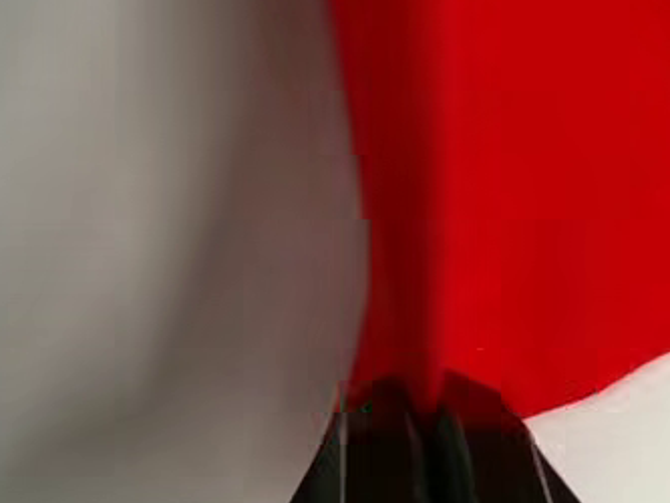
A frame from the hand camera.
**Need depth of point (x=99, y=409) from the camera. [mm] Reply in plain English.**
Roughly 92 millimeters.

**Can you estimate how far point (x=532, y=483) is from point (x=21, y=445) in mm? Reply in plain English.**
57 millimeters

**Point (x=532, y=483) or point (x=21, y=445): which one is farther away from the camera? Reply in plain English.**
Point (x=21, y=445) sits farther back.

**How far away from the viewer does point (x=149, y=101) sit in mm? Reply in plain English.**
I'd estimate 92 millimeters.

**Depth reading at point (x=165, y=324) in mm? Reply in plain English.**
95 millimeters, roughly.

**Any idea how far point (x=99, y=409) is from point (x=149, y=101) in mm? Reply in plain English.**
I'd say 36 millimeters.

